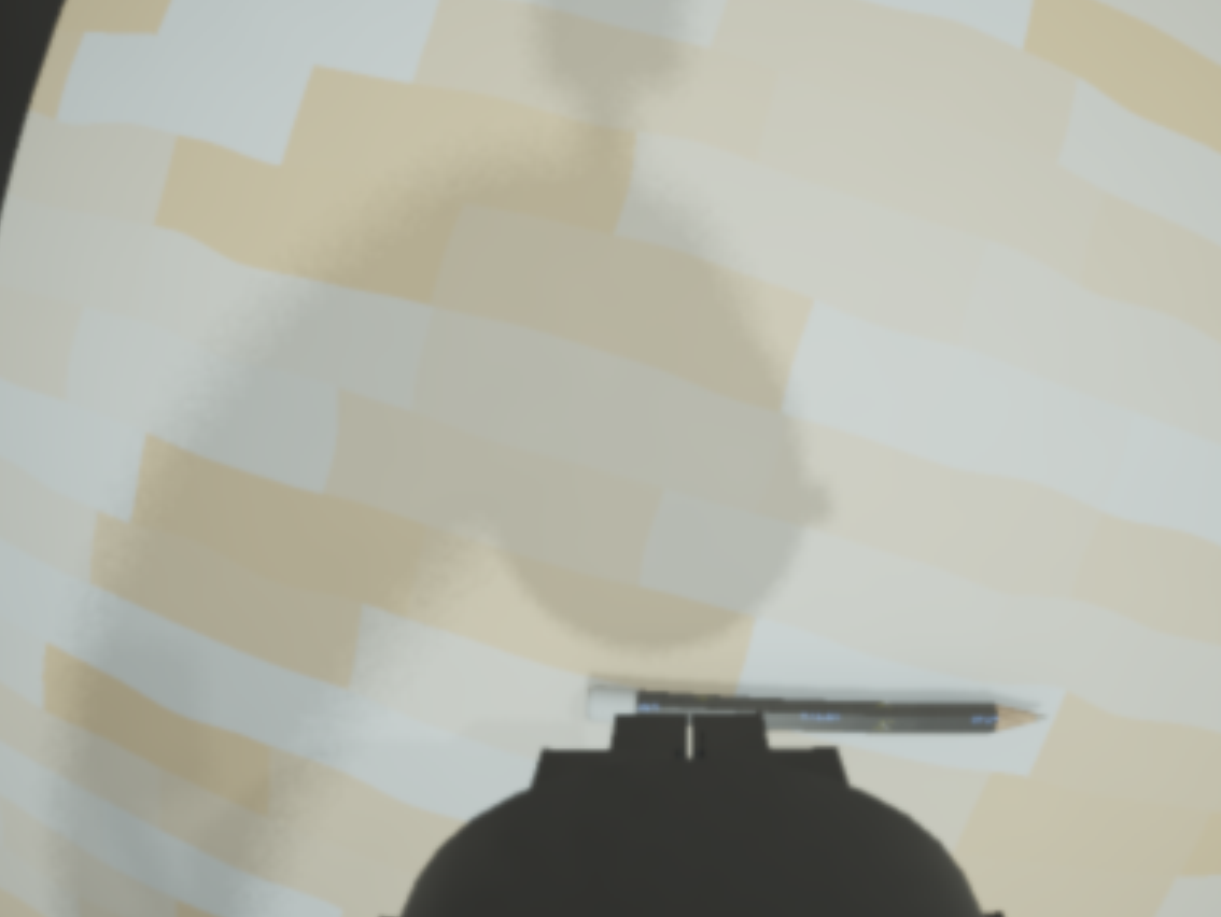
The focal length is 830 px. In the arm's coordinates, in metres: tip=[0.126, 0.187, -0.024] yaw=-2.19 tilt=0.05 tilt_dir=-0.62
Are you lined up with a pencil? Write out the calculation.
Pencil: pixel (815, 711)
Where the gripper would land: (688, 643)
Offset right in the image ≈ 0.036 m
Offset up in the image ≈ -0.019 m
Image right, in the arm's axes = (cos(yaw), sin(yaw)) = (cos(-2.19), sin(-2.19)) = (-0.580, -0.814)
Image up, in the arm's axes = (-sin(yaw), cos(yaw)) = (0.814, -0.580)
Move = offset right · image right + offset up · image up = 0.036 · (-0.580, -0.814) + (-0.019) · (0.814, -0.580) = (-0.036, -0.018) m
Goal = tip + move = (0.126, 0.187) + (-0.036, -0.018) = (0.090, 0.169) m
Length of the move = √((-0.036)² + (-0.018)²) = 0.040 m
Lined up (within 0.02 m)? 0.040 ≥ 0.02, so no
